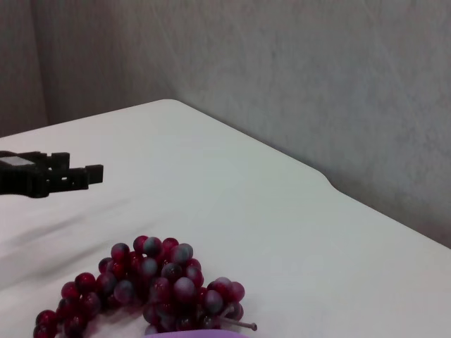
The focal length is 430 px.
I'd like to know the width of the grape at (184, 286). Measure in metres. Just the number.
0.019
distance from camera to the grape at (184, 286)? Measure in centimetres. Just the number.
36.8
